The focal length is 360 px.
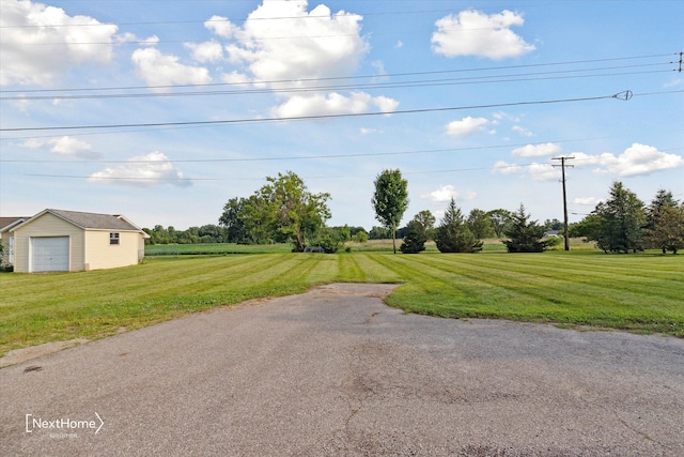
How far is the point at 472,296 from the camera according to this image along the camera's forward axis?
390 inches

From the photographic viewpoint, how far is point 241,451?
2.83m

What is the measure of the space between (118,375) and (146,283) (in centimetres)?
1097

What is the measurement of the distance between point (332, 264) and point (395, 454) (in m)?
20.1

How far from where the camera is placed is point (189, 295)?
10.8 m

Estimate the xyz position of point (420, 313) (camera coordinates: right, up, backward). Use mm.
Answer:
(1787, -1920, -8133)

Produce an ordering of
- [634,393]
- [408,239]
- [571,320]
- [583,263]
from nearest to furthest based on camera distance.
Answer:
[634,393] → [571,320] → [583,263] → [408,239]

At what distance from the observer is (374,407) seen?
353 cm

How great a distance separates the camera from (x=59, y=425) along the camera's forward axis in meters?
3.32

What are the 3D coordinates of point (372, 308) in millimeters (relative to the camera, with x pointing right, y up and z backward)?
(753, -1982, -8844)

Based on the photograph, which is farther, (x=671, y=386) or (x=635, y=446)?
(x=671, y=386)

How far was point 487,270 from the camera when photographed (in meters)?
17.1

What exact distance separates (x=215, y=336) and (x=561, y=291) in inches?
372

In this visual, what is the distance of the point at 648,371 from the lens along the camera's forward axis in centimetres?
436

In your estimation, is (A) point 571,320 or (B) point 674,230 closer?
(A) point 571,320

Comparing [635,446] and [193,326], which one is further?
[193,326]

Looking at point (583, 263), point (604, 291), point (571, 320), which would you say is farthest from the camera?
point (583, 263)

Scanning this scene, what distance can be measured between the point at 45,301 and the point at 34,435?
30.1ft

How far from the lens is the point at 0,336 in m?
6.45

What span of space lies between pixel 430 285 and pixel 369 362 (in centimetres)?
816

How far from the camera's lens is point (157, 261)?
1205 inches

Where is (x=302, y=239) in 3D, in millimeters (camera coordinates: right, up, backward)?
(-5035, -1379, -46156)

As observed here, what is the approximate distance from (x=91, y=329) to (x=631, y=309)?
11093 mm
